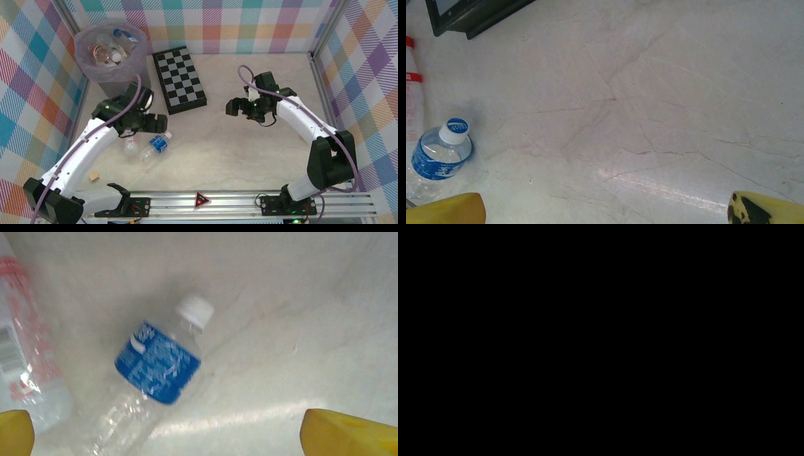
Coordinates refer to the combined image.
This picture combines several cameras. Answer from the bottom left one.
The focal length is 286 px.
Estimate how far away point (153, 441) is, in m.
0.283
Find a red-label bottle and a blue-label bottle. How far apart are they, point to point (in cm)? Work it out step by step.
Red-label bottle: pixel (9, 339), depth ≈ 21.9 cm
Blue-label bottle: pixel (154, 375), depth ≈ 21.7 cm
Difference across the image ≈ 11.6 cm
Depth difference = 21.9 − 21.7 = 0.2 cm
Total distance = √(difference across the image² + depth difference²) = √(11.6² + 0.2²) = 11.6 cm
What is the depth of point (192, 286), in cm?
28.1
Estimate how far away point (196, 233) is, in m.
0.280
